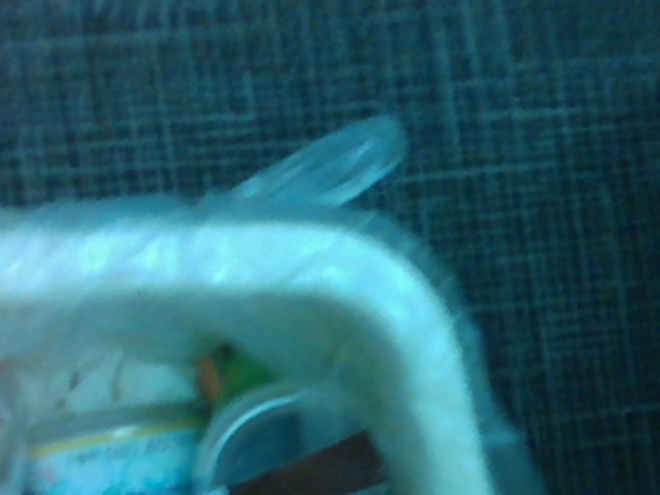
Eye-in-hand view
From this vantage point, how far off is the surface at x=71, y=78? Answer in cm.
The camera is 74.1 centimetres from the surface at x=71, y=78.
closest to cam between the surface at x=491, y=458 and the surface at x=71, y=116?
The surface at x=491, y=458, I think.
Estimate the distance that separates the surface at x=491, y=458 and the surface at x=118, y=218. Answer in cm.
Just about 10.5 centimetres.
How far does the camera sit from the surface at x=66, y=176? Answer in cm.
It's 74.0 centimetres away.
